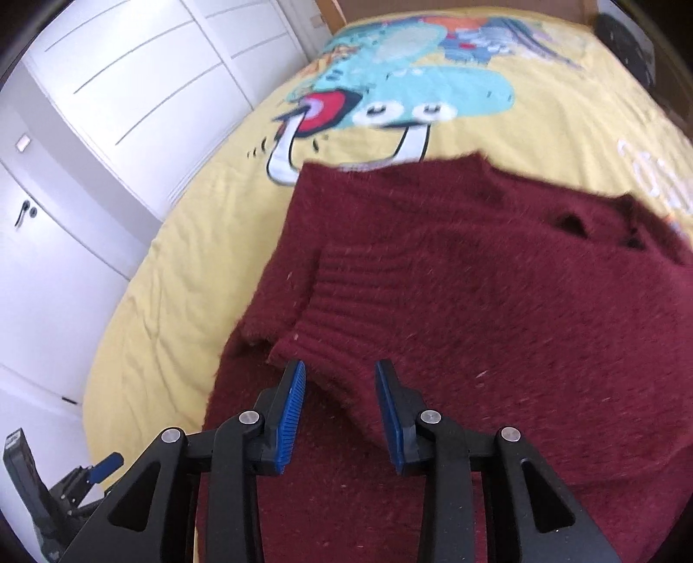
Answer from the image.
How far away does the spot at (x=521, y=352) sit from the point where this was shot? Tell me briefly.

I'd estimate 0.114 m.

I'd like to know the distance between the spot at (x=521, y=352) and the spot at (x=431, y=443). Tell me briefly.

approx 0.084 m

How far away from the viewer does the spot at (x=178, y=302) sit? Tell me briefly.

The spot at (x=178, y=302) sits about 0.257 m away.

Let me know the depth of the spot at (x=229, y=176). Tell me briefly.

It's about 0.374 m away.

